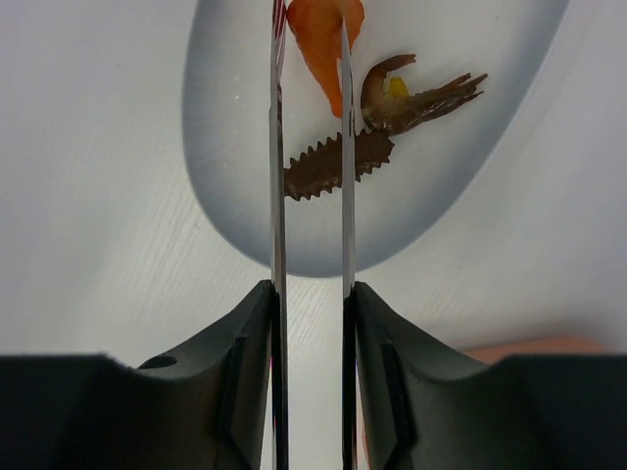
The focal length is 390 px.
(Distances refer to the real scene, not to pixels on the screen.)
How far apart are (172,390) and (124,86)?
27.5cm

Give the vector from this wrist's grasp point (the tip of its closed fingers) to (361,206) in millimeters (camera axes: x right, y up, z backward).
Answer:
(31, 42, -109)

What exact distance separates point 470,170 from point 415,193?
3.6 cm

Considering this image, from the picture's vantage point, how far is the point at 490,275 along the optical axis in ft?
0.888

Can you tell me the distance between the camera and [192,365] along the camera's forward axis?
7.1 centimetres

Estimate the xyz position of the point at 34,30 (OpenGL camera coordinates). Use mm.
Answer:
(-193, 142, -259)

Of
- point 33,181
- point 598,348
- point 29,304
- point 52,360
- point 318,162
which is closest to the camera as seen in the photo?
point 52,360

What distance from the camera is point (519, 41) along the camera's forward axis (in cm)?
22.3

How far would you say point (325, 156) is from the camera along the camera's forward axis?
0.237 metres

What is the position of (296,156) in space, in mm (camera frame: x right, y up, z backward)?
(-14, 55, -255)

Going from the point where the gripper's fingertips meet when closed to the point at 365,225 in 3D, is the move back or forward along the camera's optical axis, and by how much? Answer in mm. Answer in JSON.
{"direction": "forward", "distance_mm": 108}

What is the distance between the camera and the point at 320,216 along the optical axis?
261 millimetres

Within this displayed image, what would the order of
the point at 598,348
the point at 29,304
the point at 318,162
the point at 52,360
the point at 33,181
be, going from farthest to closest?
the point at 29,304, the point at 33,181, the point at 598,348, the point at 318,162, the point at 52,360

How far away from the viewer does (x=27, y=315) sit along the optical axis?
1.015 ft

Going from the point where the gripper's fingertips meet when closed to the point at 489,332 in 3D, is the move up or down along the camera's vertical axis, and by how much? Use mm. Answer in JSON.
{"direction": "down", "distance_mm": 49}

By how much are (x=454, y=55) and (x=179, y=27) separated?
17.8 centimetres

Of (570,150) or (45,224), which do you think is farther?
(45,224)

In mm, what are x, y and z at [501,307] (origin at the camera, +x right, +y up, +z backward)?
(133, -50, -275)

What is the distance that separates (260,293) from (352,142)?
13.8cm

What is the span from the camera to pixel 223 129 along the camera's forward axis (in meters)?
0.249

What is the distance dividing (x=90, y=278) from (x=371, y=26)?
27.3cm

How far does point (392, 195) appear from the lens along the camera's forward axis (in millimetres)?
253

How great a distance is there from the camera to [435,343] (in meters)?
0.088

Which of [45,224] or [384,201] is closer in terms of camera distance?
[384,201]

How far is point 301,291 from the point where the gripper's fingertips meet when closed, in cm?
13.8

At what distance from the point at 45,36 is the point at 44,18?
1.1 centimetres

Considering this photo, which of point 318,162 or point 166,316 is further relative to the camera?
point 166,316
